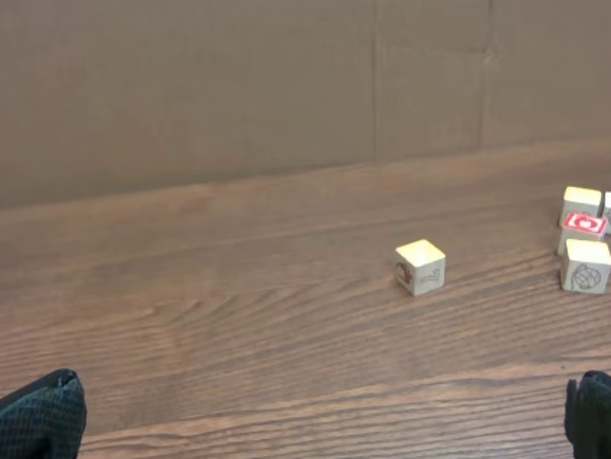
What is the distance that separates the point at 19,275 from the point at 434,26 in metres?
0.53

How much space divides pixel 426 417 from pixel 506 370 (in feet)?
0.22

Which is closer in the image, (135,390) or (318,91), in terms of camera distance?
(135,390)

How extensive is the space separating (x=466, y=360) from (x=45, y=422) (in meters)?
0.29

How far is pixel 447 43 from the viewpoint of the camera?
0.57 meters

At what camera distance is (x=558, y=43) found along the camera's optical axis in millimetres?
580

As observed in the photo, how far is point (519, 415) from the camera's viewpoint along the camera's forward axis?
0.897 feet

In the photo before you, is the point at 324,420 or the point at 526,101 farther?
the point at 526,101

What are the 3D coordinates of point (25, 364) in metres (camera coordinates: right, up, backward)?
(-0.210, -0.101, -0.354)

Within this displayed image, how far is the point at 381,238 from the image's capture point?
46.0cm

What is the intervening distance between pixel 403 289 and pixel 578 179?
0.965 feet

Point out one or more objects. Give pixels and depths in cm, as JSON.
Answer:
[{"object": "brown cardboard wall", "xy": [289, 71], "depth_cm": 57.1}, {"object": "lone block", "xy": [419, 268], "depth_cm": 36.4}]

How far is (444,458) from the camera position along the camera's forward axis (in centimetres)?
25.5

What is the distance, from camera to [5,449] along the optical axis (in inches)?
2.68

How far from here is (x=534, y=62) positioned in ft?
1.93

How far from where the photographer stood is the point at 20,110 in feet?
1.88

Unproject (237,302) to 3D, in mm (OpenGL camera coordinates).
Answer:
(-56, -61, -393)
